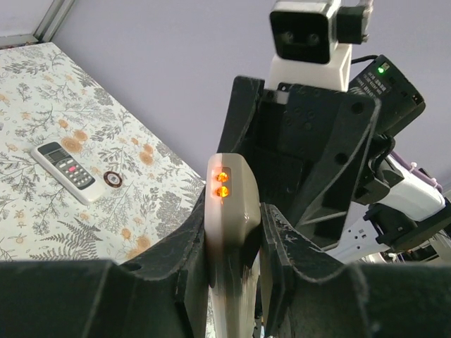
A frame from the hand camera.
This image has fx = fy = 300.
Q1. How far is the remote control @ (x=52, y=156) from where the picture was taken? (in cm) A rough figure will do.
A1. 53cm

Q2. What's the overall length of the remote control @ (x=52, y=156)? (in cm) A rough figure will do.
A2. 13cm

